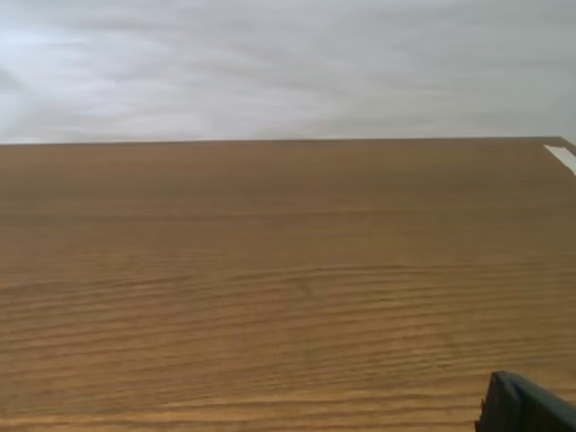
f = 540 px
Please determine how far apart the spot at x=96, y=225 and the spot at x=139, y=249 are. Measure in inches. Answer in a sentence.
Between the spot at x=96, y=225 and the spot at x=139, y=249, the distance is 2.2 inches.
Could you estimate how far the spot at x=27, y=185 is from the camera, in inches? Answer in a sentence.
The z-distance from the camera to the spot at x=27, y=185 is 19.4 inches.
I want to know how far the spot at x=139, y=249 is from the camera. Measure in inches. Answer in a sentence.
The camera is separated from the spot at x=139, y=249 by 16.6 inches.
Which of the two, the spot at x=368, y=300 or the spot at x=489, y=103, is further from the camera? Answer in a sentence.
Comparing the spot at x=489, y=103 and the spot at x=368, y=300, the more distant object is the spot at x=489, y=103.
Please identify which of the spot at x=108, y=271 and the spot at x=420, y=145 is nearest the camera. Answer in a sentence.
Of the spot at x=108, y=271 and the spot at x=420, y=145, the camera is closer to the spot at x=108, y=271.
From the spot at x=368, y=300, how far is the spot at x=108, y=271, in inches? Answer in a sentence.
The distance from the spot at x=368, y=300 to the spot at x=108, y=271 is 7.7 inches.
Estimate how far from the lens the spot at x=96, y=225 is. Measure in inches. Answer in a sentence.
From the lens, the spot at x=96, y=225 is about 17.6 inches away.
